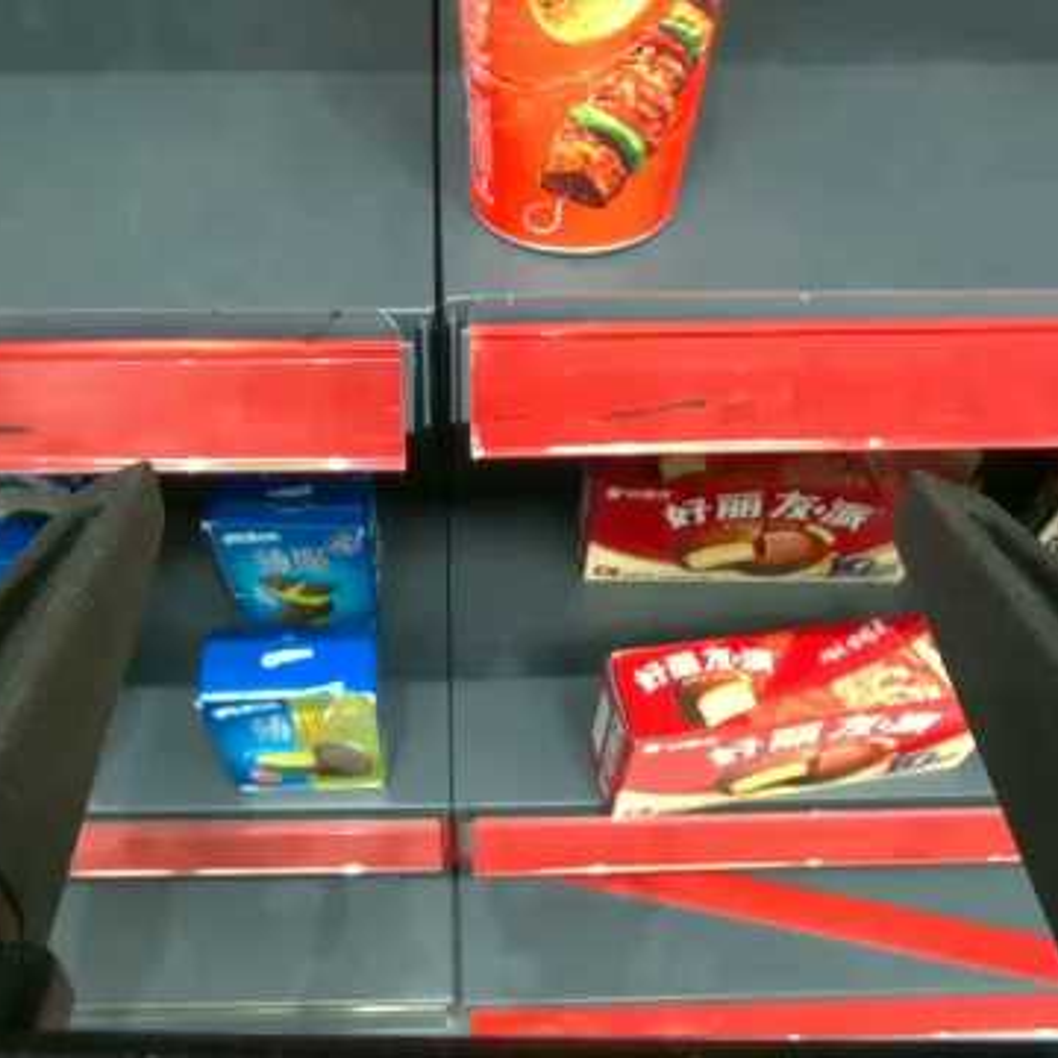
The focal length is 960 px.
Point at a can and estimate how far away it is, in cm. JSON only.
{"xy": [583, 69], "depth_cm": 25.9}
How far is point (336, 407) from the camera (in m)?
0.296
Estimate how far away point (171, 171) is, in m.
0.331
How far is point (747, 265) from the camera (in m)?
0.306
